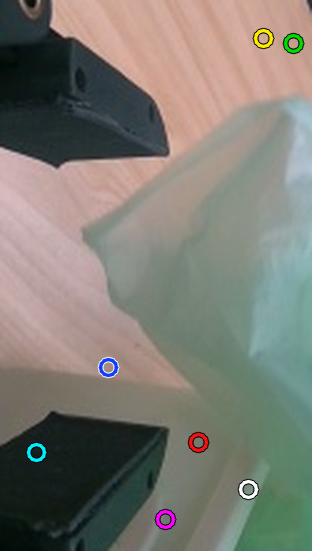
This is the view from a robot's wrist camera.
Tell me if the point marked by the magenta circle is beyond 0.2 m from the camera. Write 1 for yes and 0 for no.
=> 0
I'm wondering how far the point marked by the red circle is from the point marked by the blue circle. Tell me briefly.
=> Roughly 0.160 m.
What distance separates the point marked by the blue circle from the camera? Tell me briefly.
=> Depth: 0.304 m.
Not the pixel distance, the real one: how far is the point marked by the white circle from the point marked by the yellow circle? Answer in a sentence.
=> My estimate is 0.390 m.
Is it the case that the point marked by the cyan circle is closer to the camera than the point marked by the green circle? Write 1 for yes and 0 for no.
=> 1
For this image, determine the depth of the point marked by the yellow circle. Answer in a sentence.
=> The point marked by the yellow circle sits about 0.431 m away.
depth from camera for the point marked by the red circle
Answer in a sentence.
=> I'd estimate 0.149 m.
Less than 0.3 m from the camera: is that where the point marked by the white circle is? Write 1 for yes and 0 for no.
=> 1
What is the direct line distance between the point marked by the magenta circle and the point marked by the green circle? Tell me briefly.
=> Just about 0.439 m.
